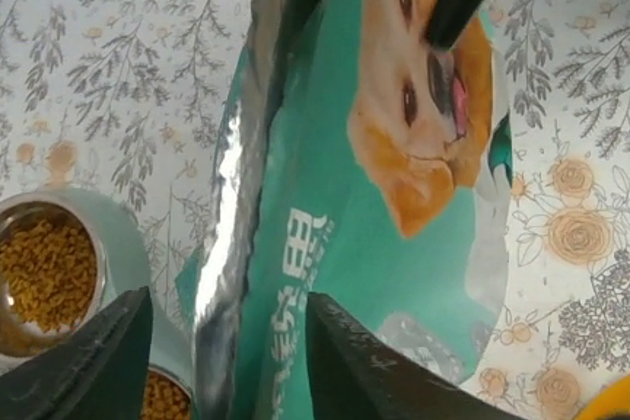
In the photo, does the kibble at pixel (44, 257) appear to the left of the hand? yes
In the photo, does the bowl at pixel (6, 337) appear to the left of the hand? yes
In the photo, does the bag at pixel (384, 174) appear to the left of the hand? no
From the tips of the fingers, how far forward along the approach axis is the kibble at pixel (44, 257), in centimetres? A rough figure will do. 23 cm
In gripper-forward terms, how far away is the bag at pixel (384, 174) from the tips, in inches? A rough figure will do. 2 in
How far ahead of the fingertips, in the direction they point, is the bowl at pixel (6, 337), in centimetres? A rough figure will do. 17 cm
